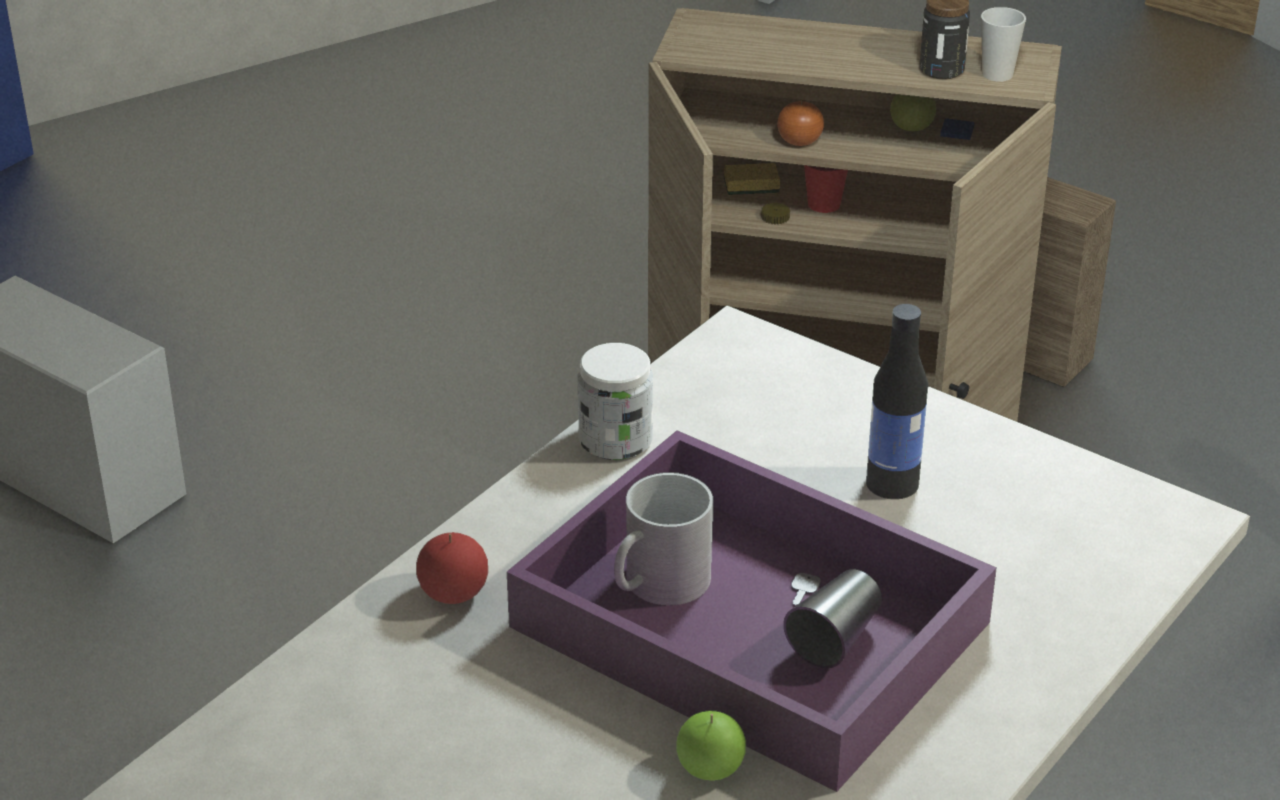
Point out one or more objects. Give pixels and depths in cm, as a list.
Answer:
- bottle (898, 412): 240.6 cm
- key (804, 586): 234.5 cm

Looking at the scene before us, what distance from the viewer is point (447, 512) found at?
389.0 centimetres

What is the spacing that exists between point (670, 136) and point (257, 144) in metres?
1.665

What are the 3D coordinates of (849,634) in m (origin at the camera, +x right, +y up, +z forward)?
(0.209, -0.234, 2.216)

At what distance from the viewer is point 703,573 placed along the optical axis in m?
2.324

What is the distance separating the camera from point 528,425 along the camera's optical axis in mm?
4098

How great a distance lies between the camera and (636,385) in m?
2.481

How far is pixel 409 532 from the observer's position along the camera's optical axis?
3845mm

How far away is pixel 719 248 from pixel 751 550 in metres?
1.668

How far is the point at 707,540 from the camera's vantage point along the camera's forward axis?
230.6 cm

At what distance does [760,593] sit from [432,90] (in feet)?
9.951

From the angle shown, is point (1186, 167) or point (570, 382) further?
point (1186, 167)

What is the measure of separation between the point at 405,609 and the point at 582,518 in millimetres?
208

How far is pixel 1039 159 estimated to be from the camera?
3.535 m

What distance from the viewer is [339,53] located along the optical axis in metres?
5.318

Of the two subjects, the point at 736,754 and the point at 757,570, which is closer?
the point at 736,754

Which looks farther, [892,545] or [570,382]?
[570,382]

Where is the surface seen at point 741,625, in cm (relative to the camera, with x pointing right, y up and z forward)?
(10.5, -23.4, 230.0)
